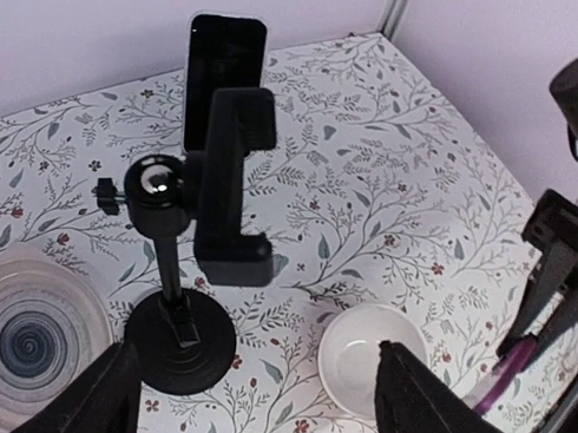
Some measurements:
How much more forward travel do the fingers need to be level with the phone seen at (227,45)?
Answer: 0.30 m.
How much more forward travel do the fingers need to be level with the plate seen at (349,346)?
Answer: 0.20 m.
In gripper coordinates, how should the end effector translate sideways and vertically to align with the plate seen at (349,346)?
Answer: Right by 0.10 m, down by 0.25 m.
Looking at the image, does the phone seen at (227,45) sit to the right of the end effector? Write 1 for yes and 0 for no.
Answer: 0
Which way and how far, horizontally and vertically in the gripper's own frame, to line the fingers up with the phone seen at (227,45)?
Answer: Left by 0.03 m, up by 0.03 m.
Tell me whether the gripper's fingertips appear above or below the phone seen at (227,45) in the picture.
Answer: Below.
